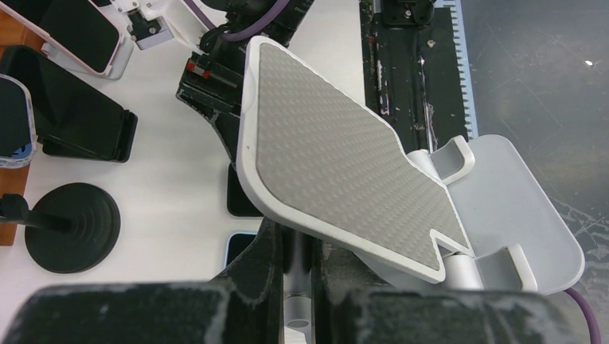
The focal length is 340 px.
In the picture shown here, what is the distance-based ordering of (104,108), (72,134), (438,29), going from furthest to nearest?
(438,29) > (104,108) > (72,134)

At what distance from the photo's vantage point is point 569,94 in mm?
468

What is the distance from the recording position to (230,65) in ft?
1.042

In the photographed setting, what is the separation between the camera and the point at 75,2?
405mm

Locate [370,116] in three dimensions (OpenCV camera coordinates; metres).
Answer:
(0.024, -0.020, 0.125)

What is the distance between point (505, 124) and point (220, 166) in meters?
0.383

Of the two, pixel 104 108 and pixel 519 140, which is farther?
pixel 519 140

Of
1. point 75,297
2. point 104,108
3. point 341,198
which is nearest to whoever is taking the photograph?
point 75,297

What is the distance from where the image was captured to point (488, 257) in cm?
11.6

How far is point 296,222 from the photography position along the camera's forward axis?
6.9cm

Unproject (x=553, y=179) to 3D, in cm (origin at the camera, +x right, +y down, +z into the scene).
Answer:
(32.1, 0.9, 43.9)

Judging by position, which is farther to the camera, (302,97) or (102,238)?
(102,238)

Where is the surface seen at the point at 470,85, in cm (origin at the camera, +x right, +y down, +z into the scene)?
(23.0, -12.0, 47.3)

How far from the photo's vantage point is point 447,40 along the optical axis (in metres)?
0.488

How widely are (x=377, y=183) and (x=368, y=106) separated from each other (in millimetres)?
388

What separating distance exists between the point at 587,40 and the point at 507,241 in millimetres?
543

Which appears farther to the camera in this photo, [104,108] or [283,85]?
[104,108]

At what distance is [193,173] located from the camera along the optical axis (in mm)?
448

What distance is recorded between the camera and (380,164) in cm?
10.9

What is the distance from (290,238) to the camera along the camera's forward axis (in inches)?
4.22

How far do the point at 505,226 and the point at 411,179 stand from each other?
3.7 cm

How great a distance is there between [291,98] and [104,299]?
0.231ft

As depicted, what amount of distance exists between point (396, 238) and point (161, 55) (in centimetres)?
49.7
